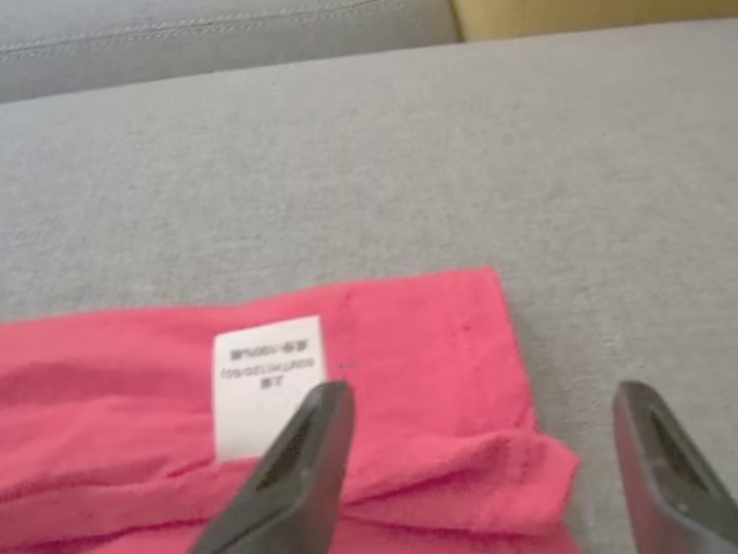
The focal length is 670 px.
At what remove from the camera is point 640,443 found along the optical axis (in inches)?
3.43

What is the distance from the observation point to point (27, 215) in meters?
0.289

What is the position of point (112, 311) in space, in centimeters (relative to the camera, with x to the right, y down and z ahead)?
(-7.7, 1.1, 21.6)

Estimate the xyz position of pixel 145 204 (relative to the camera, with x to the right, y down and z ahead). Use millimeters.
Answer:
(-87, -28, 283)

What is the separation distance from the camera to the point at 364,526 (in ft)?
0.530

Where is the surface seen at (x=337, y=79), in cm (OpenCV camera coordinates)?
(-1.4, -10.1, 36.1)

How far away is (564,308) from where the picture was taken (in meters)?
0.214

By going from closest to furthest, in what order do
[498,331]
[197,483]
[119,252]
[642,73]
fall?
[197,483] < [498,331] < [119,252] < [642,73]

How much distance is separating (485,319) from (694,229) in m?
0.103

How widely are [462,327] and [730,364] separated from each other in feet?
0.280

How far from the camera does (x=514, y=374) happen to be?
17.3 cm

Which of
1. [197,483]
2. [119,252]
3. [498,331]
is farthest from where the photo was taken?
[119,252]

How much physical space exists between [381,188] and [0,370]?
0.146m

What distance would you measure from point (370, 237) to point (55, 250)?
4.58 inches

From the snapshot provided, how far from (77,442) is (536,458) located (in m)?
0.110

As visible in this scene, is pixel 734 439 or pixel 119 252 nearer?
pixel 734 439

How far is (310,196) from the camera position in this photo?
0.273 meters

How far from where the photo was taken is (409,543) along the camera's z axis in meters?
0.155

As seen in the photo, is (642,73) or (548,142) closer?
(548,142)

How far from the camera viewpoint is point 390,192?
0.270m

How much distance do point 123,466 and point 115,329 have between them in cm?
5.3

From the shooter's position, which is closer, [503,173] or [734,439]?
[734,439]

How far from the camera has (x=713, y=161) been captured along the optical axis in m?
0.265
